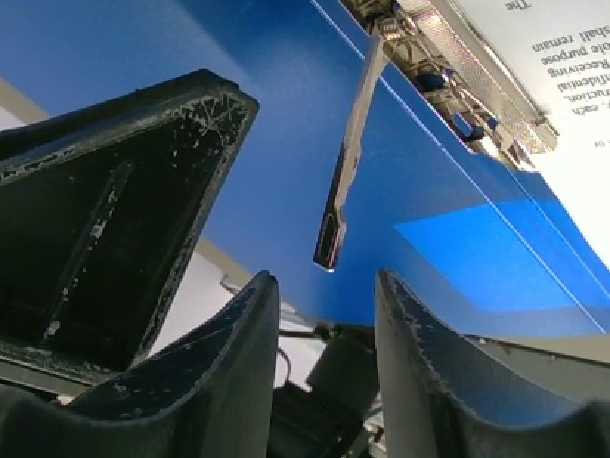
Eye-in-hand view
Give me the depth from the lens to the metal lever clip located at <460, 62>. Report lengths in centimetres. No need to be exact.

Close to 15 cm.

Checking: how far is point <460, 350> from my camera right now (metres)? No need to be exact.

It's 0.09 m away.

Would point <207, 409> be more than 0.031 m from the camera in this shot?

Yes

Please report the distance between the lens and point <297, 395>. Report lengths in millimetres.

It's roughly 504 mm from the lens.

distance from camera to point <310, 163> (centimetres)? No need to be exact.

27 cm from the camera.

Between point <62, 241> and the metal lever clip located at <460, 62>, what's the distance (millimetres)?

Close to 112 mm.

